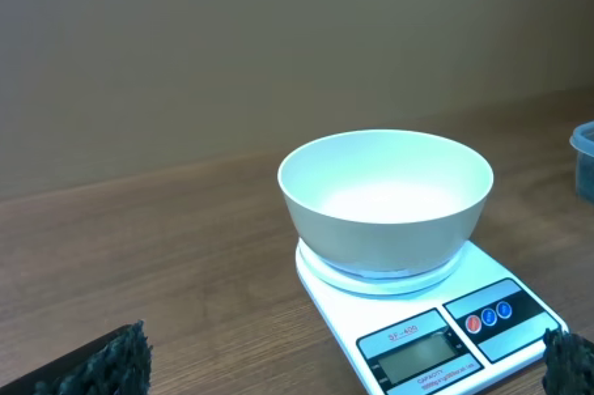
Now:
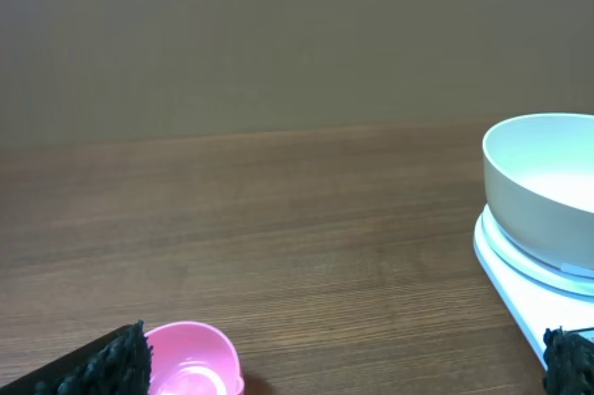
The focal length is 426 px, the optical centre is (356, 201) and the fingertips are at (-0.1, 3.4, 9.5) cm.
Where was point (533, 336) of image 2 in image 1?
[344, 345]
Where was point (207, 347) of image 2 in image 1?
out of view
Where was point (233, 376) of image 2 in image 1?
out of view
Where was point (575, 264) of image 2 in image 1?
[370, 270]
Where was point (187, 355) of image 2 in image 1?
out of view
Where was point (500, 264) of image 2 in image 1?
[316, 282]
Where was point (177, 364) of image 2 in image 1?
out of view
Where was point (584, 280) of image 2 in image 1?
[384, 282]
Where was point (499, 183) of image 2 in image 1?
[292, 209]
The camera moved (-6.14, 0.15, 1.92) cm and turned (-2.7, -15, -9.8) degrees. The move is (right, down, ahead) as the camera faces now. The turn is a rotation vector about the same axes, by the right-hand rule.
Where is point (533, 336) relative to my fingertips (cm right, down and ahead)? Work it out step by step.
Match in image 1: (344, 345)
Lens distortion: small
With the camera's turn undone = (344, 345) rotated by (2.7, 15, 9.8) degrees = (433, 331)
Parallax in x = 433 - 533 = -100 px
Pixels from centre = 433 - 356 = 77 px
Depth = (focal length · move right - pixels from centre · move ahead) / parallax = (426 · (-6.14) - 77 · 1.92) / (-100) = (-2615.64 - 147.84) / (-100) = -2763.48 / (-100) = 27.6 cm
Right of the camera ≈ 11.6 cm
Down from the camera ≈ 8.9 cm
Offset = (right, down, depth) - fingertips = (11.6, 8.9, 27.6) - (-0.1, 3.4, 9.5) = (11.7, 5.5, 18.1) cm
If I closed now, would that point be between the fingertips? no
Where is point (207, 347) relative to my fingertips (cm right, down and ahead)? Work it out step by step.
Match in image 1: out of view, so can't triangulate
Estimated depth ≈ 24.7 cm
Right of the camera = (x - centre x) · depth / focal length = (207 - 356) · 24.7 / 426 = -8.6 cm
Down from the camera = (y - centre y) · depth / focal length = (347 - 201) · 24.7 / 426 = 8.5 cm
Offset = (right, down, depth) - fingertips = (-8.6, 8.5, 24.7) - (-0.1, 3.4, 9.5) = (-8.5, 5.1, 15.2) cm
If I closed now, would that point be between the fingertips? no
